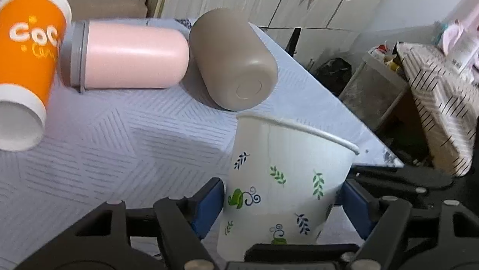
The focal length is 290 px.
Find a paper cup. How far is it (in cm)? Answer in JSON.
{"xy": [288, 171], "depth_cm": 12.5}
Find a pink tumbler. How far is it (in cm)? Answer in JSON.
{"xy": [106, 55], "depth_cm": 20.2}
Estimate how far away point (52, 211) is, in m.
0.136
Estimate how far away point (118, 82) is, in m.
0.227
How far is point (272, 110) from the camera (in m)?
0.334
